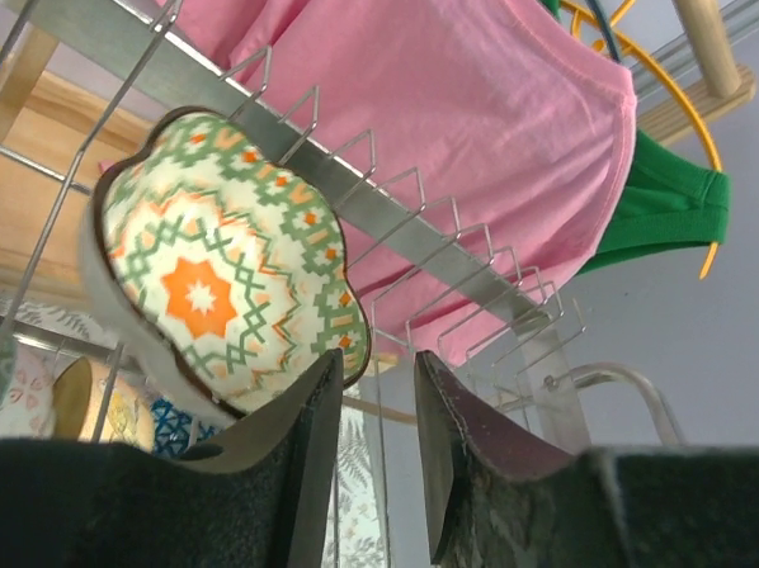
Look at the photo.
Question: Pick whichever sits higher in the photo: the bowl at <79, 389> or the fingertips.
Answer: the fingertips

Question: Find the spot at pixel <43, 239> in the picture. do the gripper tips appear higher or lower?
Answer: lower

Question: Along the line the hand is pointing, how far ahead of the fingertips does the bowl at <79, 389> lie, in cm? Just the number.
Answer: 7.6

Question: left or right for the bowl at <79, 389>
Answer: left

